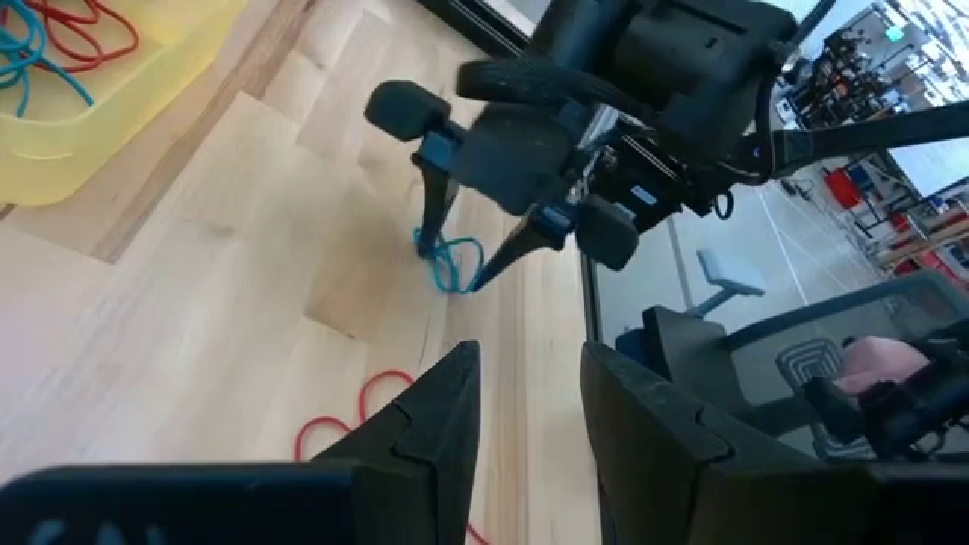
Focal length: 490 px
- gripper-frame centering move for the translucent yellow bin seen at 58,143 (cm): 17.5 left, 4.0 up
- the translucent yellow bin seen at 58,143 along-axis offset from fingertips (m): 0.095
